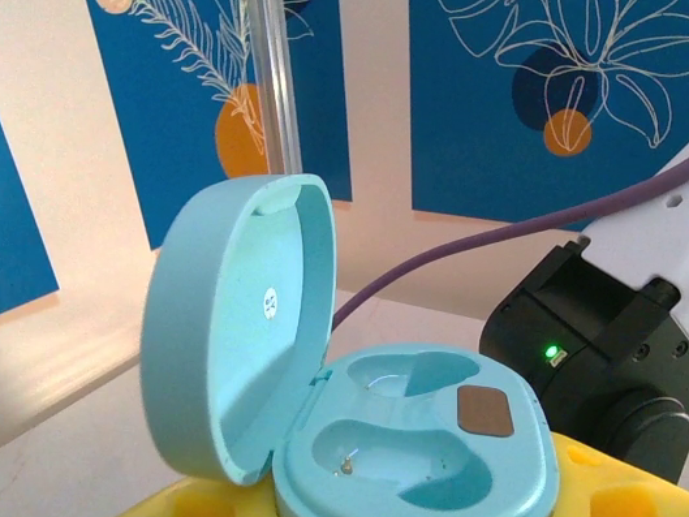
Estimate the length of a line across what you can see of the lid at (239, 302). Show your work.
Real size ≈ 4.5 cm
Edges: (216, 478), (257, 176)
Size in the image = √((257 − 216)² + (478 − 176)²) = 305 px
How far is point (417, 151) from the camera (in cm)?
77.5
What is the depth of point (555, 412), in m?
0.177
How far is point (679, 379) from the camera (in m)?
0.180
